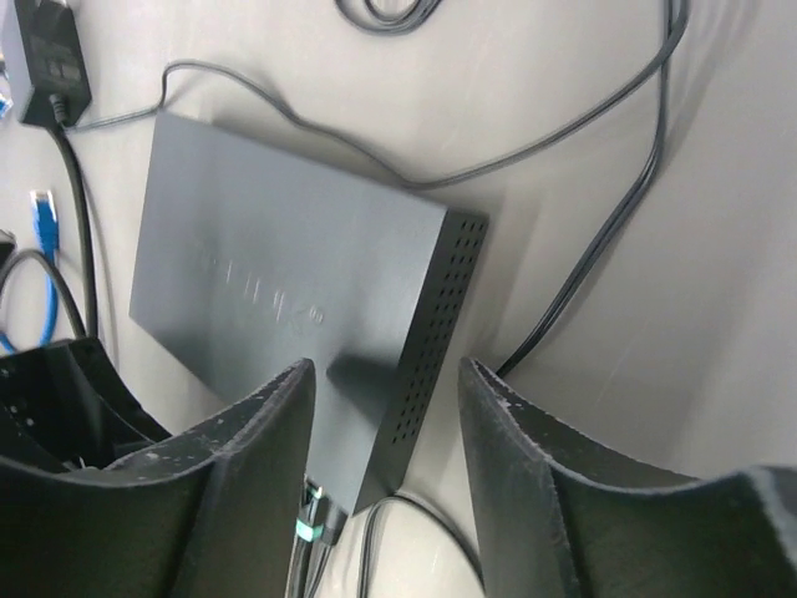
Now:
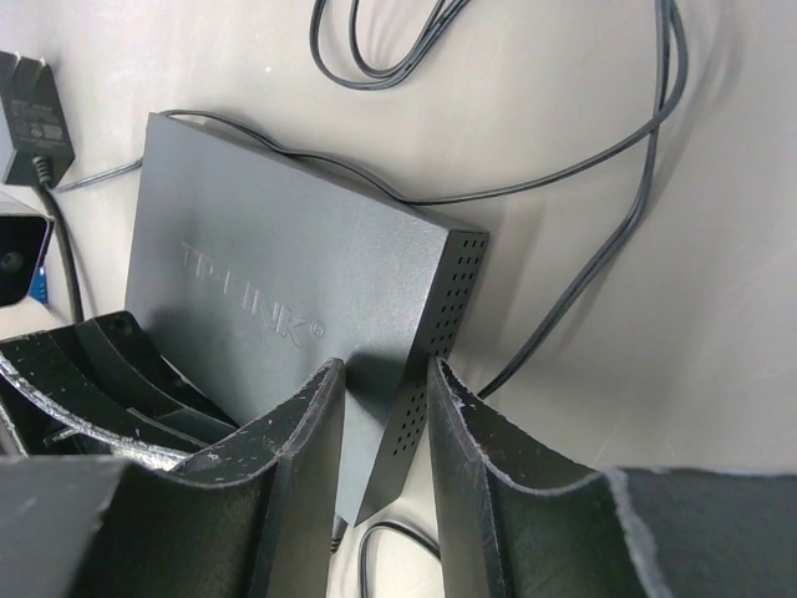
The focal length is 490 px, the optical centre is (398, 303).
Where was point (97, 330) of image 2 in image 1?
moved
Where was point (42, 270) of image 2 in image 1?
[55, 217]
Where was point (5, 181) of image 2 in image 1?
[22, 120]
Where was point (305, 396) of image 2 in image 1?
on the gripper
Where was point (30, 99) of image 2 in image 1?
[50, 37]
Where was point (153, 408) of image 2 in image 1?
moved
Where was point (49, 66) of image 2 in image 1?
[70, 9]
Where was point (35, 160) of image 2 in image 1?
[52, 99]
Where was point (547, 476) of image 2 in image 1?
on the gripper
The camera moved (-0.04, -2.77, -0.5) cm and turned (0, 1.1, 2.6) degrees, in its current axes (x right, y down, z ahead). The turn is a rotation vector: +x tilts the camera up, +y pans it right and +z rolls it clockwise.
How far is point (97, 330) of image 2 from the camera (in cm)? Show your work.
Match in image 1: it moved, so can't triangulate
Estimated depth ~ 20.0 cm
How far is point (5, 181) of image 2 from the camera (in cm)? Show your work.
Match in image 1: (22, 120)
Lens distortion: small
Corrected for the turn = (22, 120) rotated by (0, -1.1, -2.6) degrees = (-1, 135)
Parallax in y = 135 - 181 = -46 px
Pixels from centre = 135 - 303 = -168 px
Depth = (focal length * move down - pixels from centre * move ahead) / parallax = (490 * (-2.77) - (-168) * (-0.5)) / (-46) = (-1357.3 - 84) / (-46) = -1441.3 / (-46) = 31.3 cm
